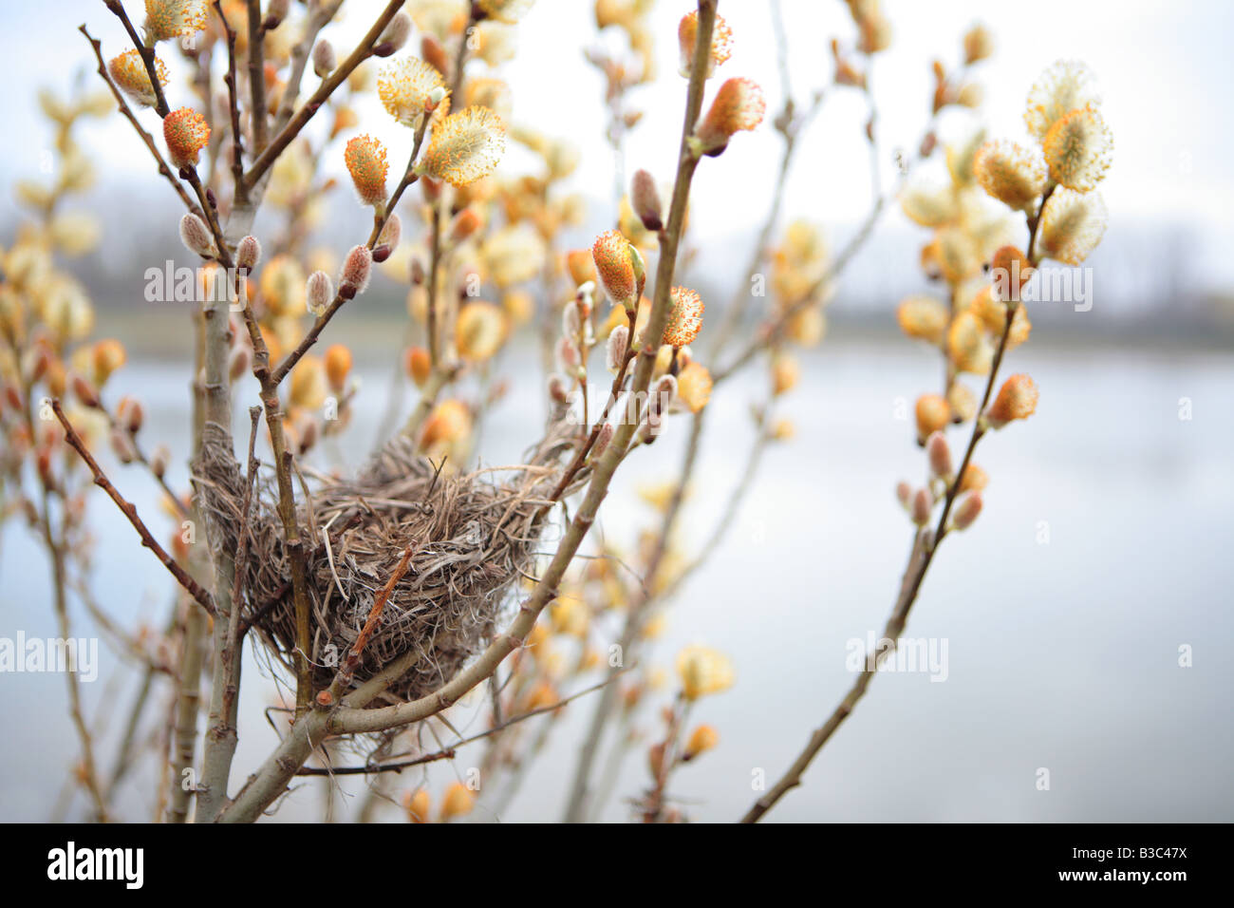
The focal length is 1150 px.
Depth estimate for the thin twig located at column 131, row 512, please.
approximately 0.306 metres

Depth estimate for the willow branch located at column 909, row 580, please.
approximately 0.360 metres

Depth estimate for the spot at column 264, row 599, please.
approximately 0.327 metres

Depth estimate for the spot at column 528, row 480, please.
approximately 0.349 metres

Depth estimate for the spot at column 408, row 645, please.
approximately 0.330 metres

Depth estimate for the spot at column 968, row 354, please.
approximately 0.384 metres

